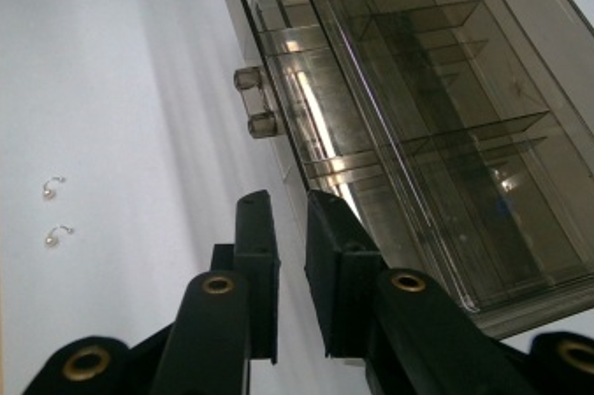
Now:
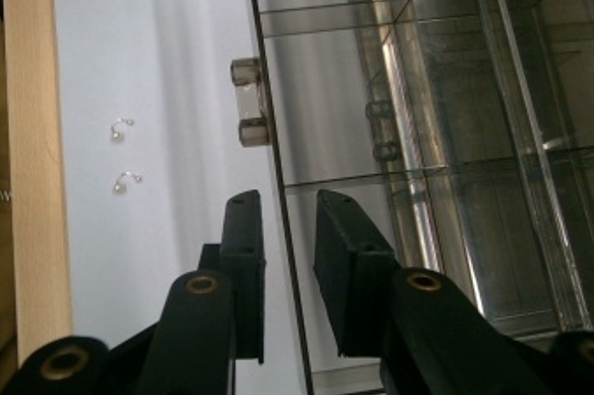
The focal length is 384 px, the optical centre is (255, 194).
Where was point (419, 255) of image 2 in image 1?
hidden
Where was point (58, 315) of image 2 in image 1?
out of view
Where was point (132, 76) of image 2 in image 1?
[63, 139]
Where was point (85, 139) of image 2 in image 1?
[18, 200]
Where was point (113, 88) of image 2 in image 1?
[45, 151]
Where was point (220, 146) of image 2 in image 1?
[148, 191]
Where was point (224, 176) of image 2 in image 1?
[153, 218]
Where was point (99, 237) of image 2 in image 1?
[31, 291]
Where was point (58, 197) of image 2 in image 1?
out of view
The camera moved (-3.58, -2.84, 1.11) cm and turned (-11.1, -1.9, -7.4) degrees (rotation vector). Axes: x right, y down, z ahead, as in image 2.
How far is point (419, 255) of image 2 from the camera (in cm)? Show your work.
Same point in image 1: hidden, so can't triangulate
Depth by eye ≈ 21.1 cm
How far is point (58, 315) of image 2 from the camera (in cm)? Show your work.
Same point in image 1: out of view, so can't triangulate
Depth by eye ≈ 22.1 cm
